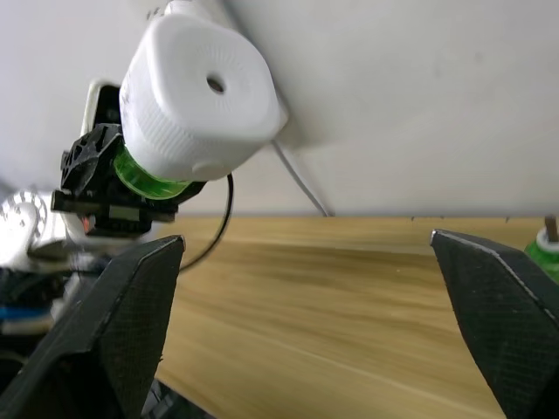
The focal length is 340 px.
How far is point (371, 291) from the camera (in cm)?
38.2
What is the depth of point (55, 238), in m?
0.255
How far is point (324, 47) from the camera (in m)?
0.310
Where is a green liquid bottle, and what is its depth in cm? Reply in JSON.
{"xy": [138, 181], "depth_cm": 17.2}
